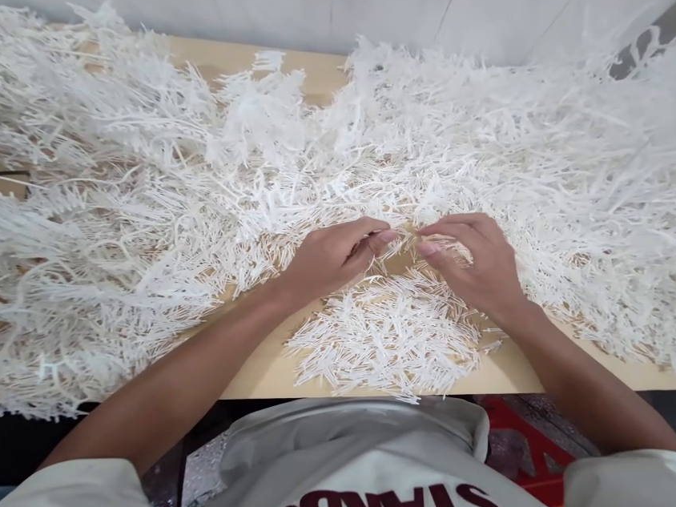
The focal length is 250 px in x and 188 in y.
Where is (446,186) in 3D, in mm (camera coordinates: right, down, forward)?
(136, -109, 311)

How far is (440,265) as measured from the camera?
216mm

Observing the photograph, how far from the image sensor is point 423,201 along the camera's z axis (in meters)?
0.267

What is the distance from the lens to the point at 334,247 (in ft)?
0.691

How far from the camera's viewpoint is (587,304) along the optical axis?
0.276 metres

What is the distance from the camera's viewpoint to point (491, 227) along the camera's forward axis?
226 millimetres

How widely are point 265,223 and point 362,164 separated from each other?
0.521 feet

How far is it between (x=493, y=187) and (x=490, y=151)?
0.063 meters

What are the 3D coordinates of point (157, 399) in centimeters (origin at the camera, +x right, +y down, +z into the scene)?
(-14.0, 15.0, 20.1)

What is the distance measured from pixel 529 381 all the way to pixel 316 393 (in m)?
0.241

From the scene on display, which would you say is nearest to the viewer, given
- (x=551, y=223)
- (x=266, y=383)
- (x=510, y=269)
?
(x=510, y=269)

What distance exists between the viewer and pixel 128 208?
277 mm

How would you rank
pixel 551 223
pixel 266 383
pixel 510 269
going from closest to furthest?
pixel 510 269 < pixel 266 383 < pixel 551 223

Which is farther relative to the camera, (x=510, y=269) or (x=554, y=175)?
(x=554, y=175)

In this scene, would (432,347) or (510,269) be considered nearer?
(510,269)

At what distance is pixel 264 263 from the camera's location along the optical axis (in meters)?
0.289

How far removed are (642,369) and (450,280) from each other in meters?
0.323

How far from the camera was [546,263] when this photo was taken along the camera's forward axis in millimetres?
297

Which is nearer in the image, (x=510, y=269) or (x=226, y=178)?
(x=510, y=269)

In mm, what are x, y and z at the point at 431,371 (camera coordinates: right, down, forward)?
(99, 166, 254)

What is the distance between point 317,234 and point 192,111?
21.3cm

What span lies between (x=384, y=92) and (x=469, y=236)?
317 mm

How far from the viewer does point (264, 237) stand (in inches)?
11.86
